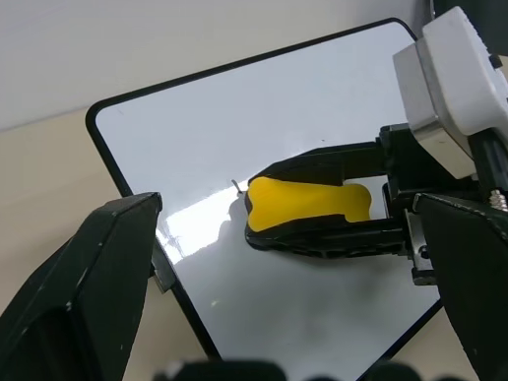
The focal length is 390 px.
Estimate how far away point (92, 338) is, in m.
0.064
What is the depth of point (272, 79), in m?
0.250
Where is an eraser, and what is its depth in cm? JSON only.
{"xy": [303, 207], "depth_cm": 20.0}
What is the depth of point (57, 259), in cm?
6.6
